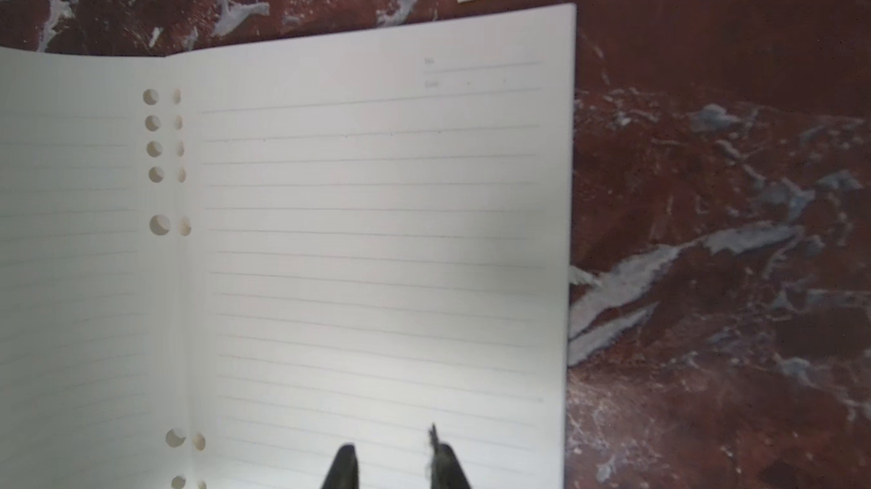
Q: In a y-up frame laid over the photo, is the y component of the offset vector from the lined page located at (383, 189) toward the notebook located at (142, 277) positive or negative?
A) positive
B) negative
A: B
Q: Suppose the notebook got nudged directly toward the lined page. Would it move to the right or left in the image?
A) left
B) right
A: B
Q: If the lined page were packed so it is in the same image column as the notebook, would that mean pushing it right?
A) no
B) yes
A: A
